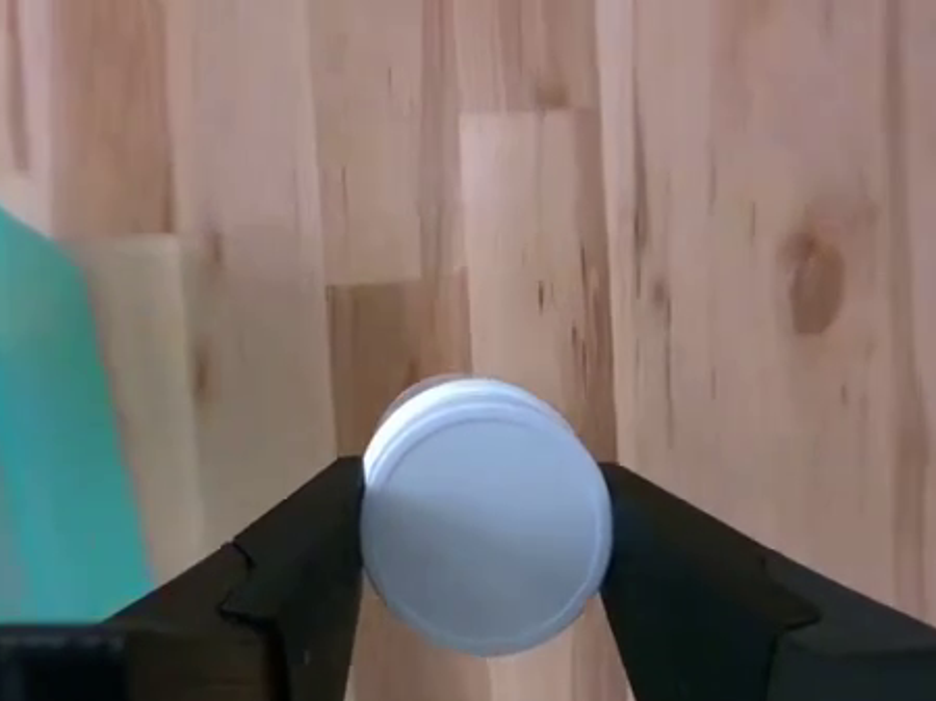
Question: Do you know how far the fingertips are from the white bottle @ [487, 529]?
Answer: ~1.5 centimeters.

